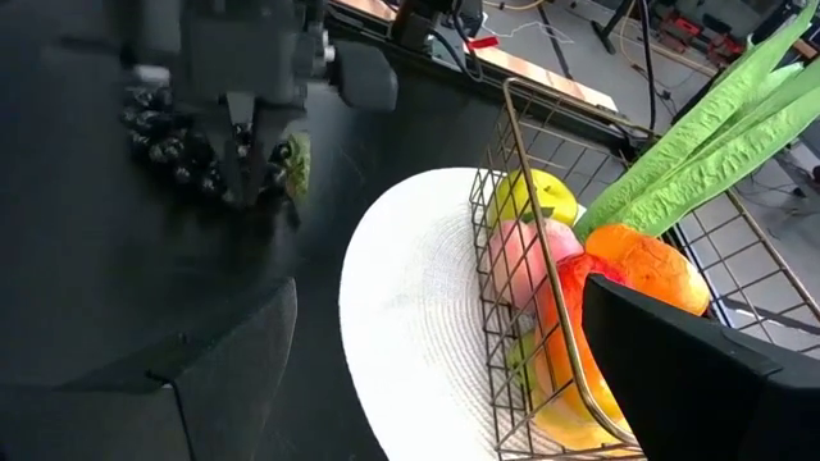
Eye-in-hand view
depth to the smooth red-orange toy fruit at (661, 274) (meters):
0.280
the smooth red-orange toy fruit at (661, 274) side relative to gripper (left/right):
right
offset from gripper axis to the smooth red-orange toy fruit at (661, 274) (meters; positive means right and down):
(0.161, 0.071)
